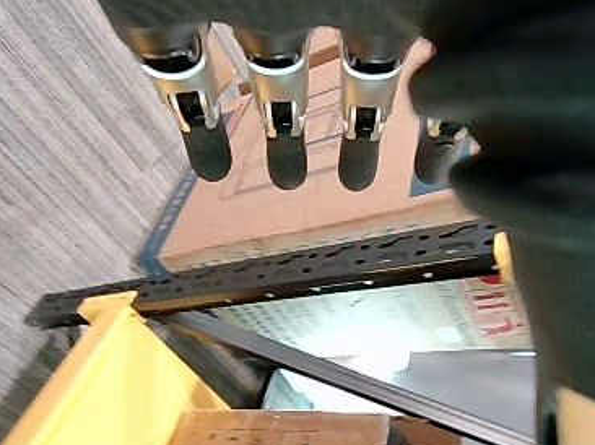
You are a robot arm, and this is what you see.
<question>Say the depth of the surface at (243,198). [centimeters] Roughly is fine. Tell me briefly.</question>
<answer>Depth: 78 cm.</answer>
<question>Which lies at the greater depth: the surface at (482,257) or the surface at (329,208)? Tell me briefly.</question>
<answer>Looks like the surface at (329,208).</answer>
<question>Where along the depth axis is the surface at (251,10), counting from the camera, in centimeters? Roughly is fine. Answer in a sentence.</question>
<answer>It's roughly 8 cm from the lens.</answer>
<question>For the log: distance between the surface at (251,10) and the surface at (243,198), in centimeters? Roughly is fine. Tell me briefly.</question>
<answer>Straight line: 70 cm.</answer>
